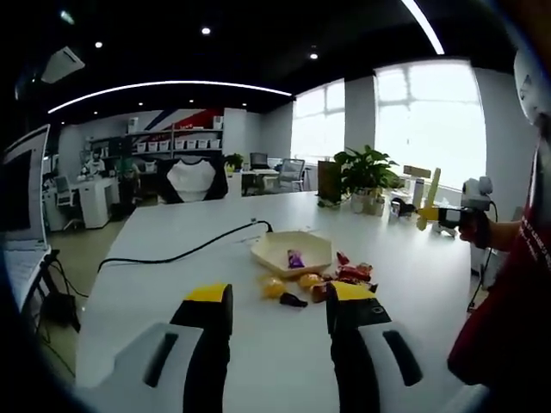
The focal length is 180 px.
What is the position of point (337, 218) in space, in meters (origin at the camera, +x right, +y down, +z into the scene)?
(0.261, 0.064, 0.801)

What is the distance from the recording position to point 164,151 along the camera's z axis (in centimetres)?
382.5

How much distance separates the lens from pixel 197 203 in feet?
3.112

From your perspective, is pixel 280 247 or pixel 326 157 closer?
pixel 280 247

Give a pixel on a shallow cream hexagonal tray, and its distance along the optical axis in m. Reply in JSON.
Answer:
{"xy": [291, 251], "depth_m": 0.459}

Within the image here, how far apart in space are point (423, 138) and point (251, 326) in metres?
2.651

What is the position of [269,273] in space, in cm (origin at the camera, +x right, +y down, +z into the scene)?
(-2.7, 15.5, 38.7)

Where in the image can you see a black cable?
(175, 258)

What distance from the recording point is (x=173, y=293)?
278 mm

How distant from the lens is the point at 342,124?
9.532ft

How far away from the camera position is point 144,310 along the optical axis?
0.213 metres

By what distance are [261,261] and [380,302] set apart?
279 mm

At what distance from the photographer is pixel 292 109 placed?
403.9cm

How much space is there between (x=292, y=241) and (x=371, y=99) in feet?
9.177

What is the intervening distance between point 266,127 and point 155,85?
3483mm

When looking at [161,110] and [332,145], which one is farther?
[161,110]

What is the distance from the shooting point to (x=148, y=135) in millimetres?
3607

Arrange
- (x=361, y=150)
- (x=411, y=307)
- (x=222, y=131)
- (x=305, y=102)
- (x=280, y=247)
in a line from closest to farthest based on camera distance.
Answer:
(x=411, y=307) → (x=280, y=247) → (x=361, y=150) → (x=305, y=102) → (x=222, y=131)

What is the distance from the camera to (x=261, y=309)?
0.278m

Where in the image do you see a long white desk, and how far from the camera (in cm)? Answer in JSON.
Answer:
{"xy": [164, 284], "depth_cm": 29.6}
